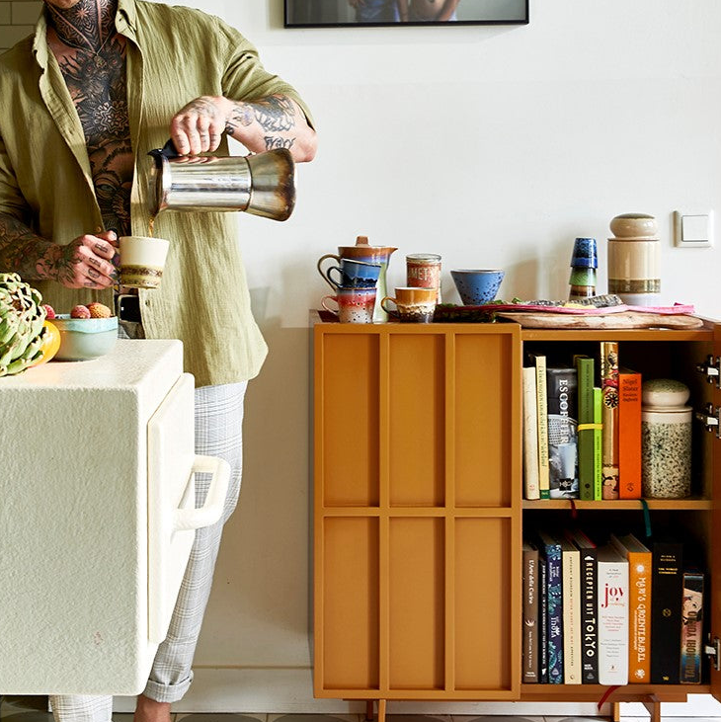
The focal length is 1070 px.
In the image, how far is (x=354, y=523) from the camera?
2236 millimetres

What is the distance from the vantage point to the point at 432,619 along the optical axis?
2.25 metres

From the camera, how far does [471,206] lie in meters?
2.53

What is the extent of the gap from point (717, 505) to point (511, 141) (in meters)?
0.96

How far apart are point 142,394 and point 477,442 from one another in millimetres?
1417

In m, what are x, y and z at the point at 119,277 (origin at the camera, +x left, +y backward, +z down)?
(0.39, -1.75, -0.14)

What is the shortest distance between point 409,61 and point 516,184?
382 millimetres

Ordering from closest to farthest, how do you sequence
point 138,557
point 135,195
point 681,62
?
point 138,557
point 135,195
point 681,62

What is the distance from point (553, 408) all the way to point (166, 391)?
4.39 feet

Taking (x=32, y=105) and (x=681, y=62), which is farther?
(x=681, y=62)

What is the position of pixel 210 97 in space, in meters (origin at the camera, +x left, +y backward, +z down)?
(0.27, -1.90, -0.47)

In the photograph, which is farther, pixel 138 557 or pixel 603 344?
pixel 603 344

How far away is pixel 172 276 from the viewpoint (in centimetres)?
211

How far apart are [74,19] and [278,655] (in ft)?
5.00

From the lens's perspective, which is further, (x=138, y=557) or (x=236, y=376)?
(x=236, y=376)

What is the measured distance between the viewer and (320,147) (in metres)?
2.52

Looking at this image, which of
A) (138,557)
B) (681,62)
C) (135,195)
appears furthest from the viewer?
(681,62)

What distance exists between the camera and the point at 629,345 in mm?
2527

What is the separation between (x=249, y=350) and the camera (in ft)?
7.24

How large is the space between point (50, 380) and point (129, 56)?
135 centimetres

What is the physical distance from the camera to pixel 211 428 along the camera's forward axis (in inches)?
85.9

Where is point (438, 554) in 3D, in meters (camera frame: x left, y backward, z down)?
(-0.16, -2.24, 0.40)

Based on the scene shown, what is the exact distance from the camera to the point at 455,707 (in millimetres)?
2627
